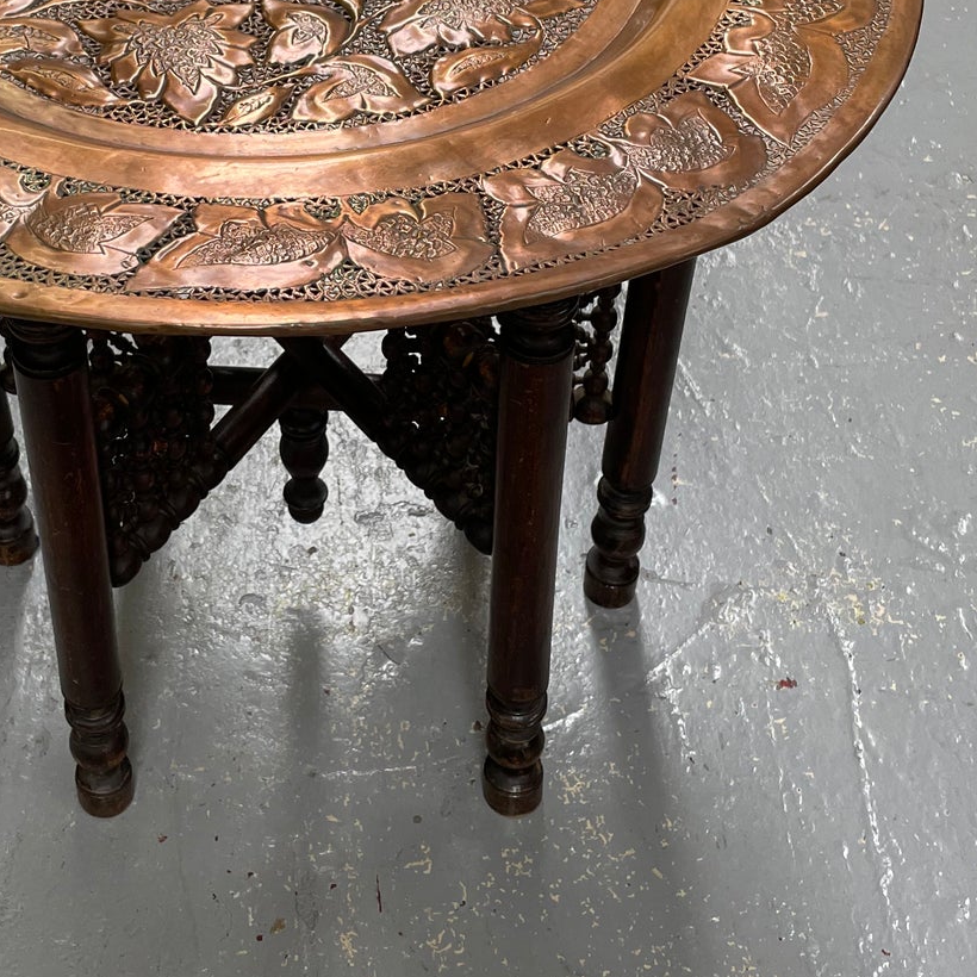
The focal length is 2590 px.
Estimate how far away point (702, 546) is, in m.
1.853
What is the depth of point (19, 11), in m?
1.491
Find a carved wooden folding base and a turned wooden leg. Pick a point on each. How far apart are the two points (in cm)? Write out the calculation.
Carved wooden folding base: pixel (414, 410), depth ≈ 163.4 cm
Turned wooden leg: pixel (76, 555), depth ≈ 155.0 cm
Difference across the image ≈ 22.2 cm
Depth difference = 163.4 − 155.0 = 8.4 cm
Total distance = √(difference across the image² + depth difference²) = √(22.2² + 8.4²) = 23.7 cm
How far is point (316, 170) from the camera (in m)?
1.358
